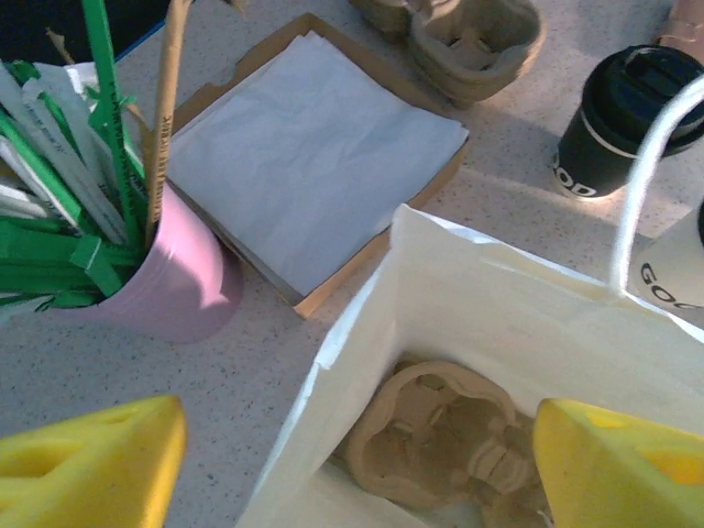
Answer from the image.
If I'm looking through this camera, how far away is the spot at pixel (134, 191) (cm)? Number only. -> 24.1
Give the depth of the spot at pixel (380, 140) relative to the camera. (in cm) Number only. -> 39.1
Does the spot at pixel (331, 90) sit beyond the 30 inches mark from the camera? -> No.
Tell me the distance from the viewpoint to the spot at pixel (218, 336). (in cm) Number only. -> 38.4
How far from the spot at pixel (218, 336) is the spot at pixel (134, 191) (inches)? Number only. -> 7.0
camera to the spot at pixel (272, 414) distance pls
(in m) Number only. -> 0.361
